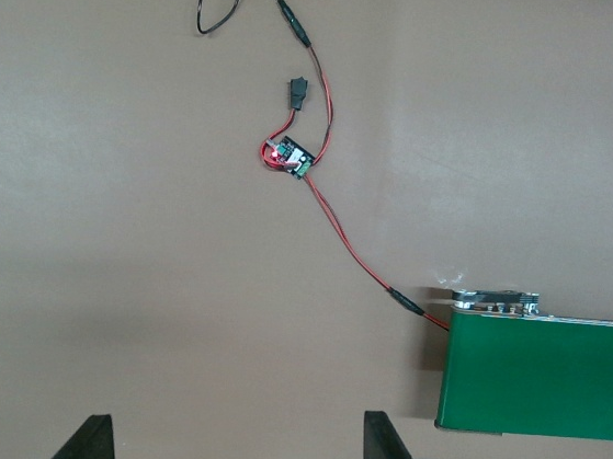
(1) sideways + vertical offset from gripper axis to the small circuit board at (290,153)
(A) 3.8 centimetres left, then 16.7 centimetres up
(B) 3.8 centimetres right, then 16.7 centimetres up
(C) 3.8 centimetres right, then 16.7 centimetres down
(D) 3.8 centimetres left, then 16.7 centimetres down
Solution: (B)
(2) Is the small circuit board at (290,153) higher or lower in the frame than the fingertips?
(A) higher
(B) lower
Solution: (A)
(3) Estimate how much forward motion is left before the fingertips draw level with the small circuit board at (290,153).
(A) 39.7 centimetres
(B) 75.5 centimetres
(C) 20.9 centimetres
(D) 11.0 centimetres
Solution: (A)
